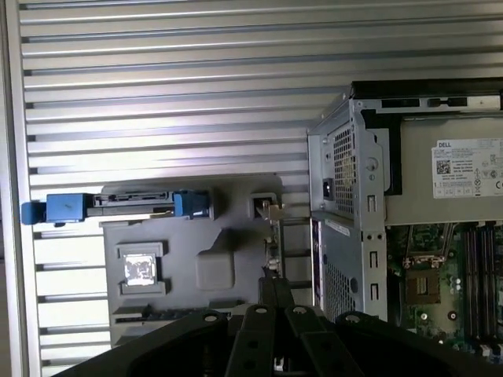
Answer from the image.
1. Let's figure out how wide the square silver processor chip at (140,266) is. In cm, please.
4
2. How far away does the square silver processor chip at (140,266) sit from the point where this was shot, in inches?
14
